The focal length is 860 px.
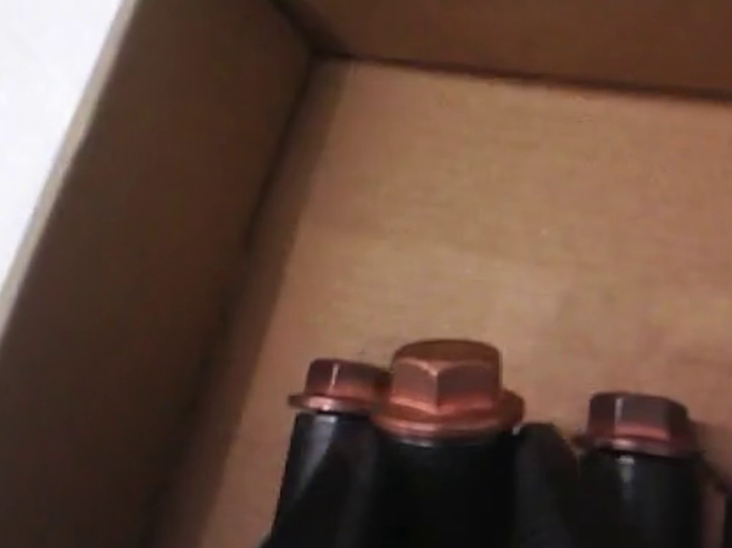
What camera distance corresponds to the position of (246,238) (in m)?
0.190

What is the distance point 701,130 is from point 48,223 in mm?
120

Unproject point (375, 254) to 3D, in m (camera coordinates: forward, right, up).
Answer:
(0.183, 0.002, 0.004)

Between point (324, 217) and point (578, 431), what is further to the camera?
point (324, 217)

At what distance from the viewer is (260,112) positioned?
0.185 meters

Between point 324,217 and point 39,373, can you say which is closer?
point 39,373

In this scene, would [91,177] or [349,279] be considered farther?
[349,279]

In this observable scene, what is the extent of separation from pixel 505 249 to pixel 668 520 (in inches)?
2.59

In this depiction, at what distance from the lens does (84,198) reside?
0.146 metres

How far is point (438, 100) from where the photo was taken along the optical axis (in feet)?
0.623

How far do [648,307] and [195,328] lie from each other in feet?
0.296

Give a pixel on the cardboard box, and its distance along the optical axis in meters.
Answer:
(107, 321), 0.156 meters

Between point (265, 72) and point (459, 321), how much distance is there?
0.067m

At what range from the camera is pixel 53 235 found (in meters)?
0.142

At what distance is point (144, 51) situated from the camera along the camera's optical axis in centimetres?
15.2

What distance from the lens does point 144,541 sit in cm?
17.7

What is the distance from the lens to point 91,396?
0.156 metres

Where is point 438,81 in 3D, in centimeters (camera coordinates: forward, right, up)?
(18.9, 1.6, 4.2)
